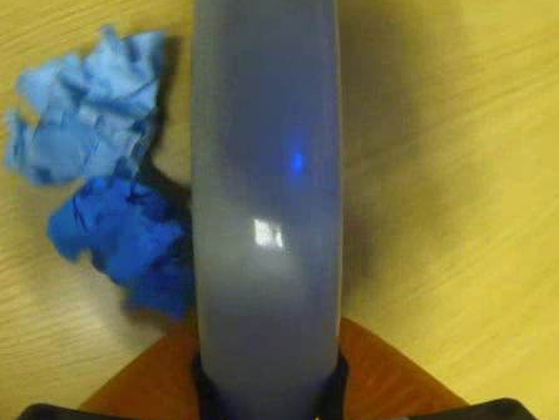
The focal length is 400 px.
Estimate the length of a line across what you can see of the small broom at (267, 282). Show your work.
Physical size ≈ 3.5 cm
Opposite edges: (196, 283), (340, 281)
Size in the image = √((340 − 196)² + (283 − 281)²) = 144 px
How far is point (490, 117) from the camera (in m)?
0.16
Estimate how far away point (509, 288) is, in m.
0.17
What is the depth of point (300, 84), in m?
0.09
